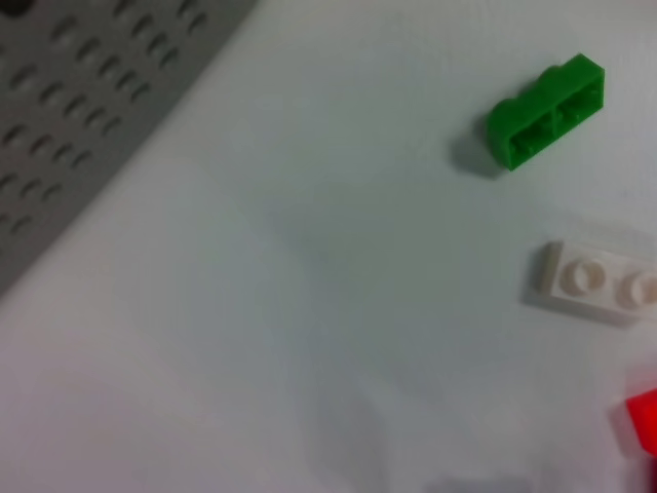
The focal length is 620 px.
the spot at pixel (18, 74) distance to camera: 10 cm
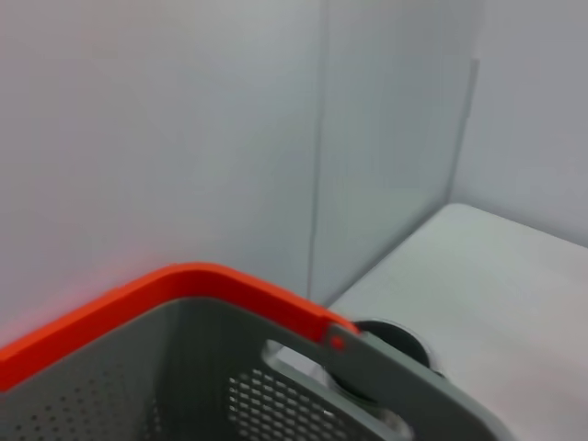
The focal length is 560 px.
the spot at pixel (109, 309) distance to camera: 35 cm
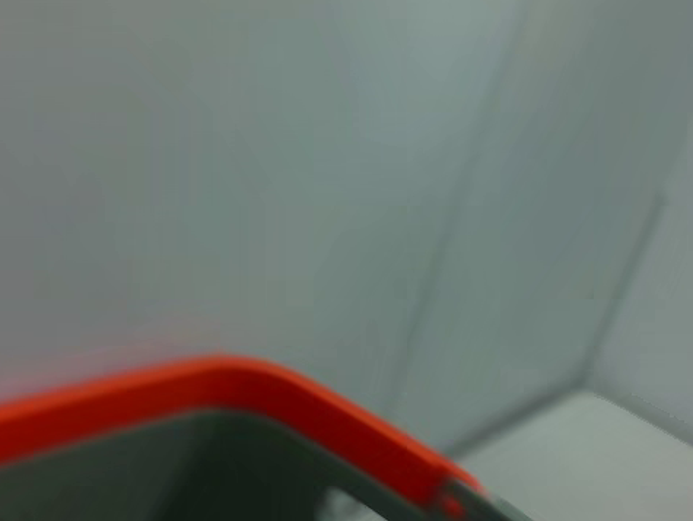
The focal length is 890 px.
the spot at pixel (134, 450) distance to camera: 39 cm
